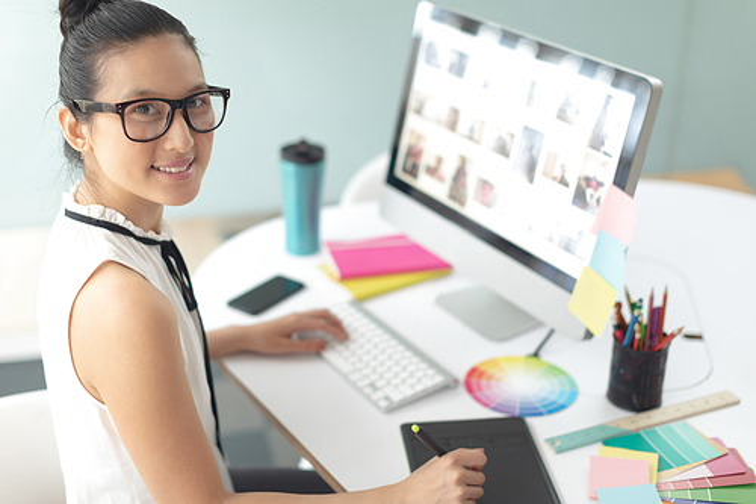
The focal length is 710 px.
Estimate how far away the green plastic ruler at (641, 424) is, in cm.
103.3
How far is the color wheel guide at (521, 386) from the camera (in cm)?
112.4
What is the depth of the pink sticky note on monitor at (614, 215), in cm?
99.0
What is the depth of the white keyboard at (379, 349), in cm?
116.3
